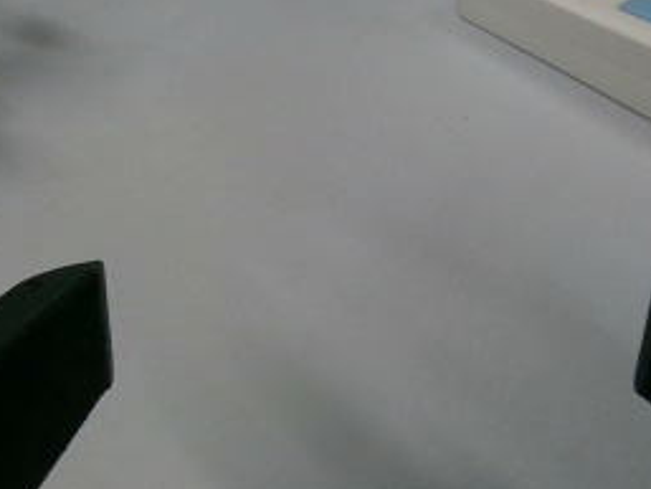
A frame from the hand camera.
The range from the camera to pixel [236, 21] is 305 millimeters.
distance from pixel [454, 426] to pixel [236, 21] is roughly 249 millimeters
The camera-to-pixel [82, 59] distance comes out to 324 millimeters.
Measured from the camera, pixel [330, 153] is 223 millimeters away.
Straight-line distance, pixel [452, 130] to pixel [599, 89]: 55 millimeters.
